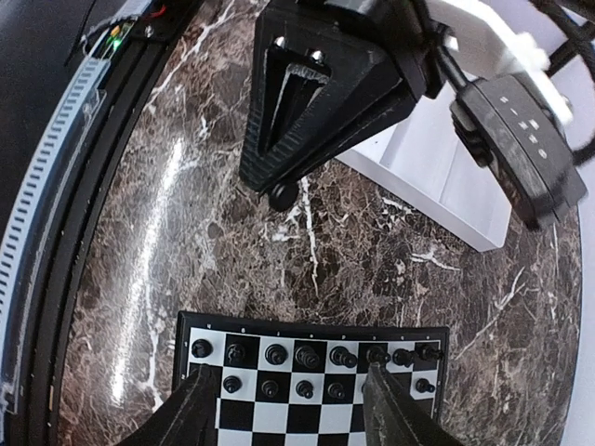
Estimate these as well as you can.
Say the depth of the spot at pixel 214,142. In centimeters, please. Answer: Approximately 33.9 centimeters.
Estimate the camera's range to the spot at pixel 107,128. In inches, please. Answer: Somewhere near 12.8 inches.
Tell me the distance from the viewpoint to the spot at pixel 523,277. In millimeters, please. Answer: Close to 354 millimeters.
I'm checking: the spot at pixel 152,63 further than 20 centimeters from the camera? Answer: Yes.
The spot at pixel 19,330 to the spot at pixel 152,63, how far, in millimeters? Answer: About 363 millimeters apart.
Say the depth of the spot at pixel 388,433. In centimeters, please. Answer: About 6.2 centimeters from the camera.
